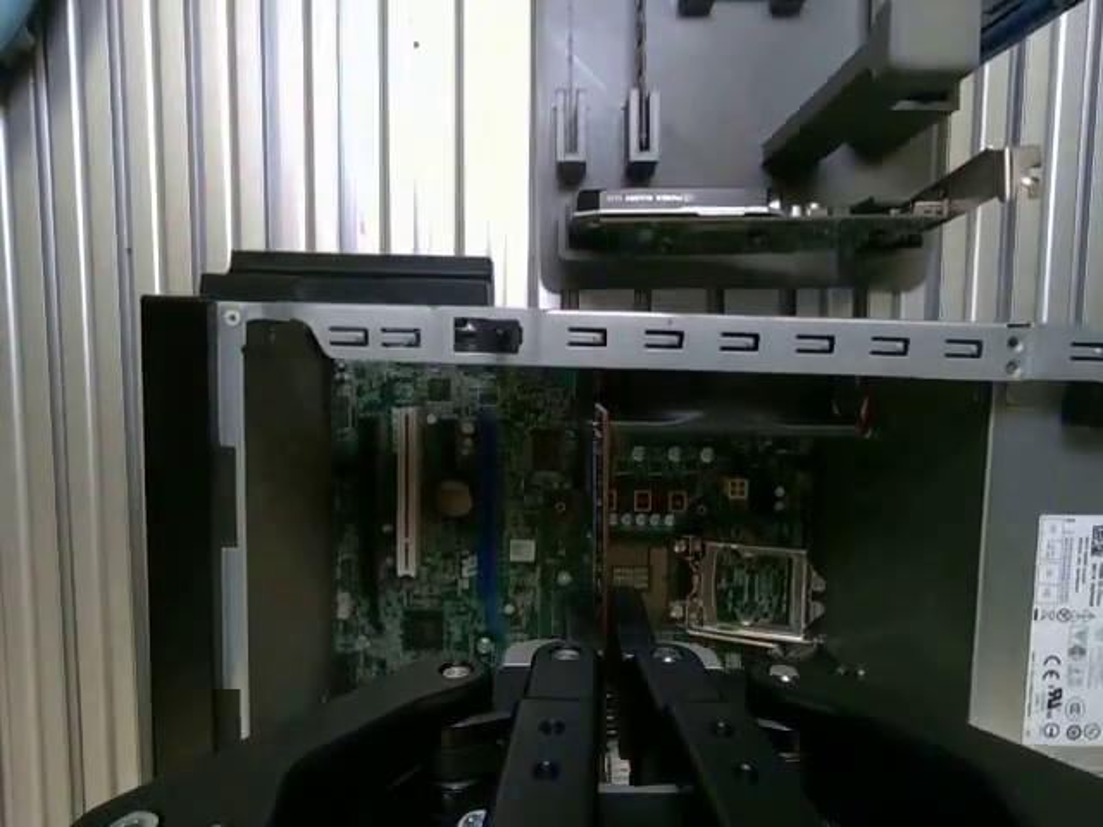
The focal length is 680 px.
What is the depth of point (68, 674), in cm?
37.5
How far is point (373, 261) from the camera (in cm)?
22.8
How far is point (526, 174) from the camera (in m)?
0.36
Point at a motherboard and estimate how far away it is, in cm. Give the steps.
Pixel: (495, 498)
Endpoints: (333, 523), (804, 529)
Span in the image = √((804 − 333)² + (529 − 523)²) = 471 px
Physical span ≈ 25.1 cm
Distance from the camera = focal length × physical span ÷ span in the image = 680 × 25.1 ÷ 471 = 36.2 cm
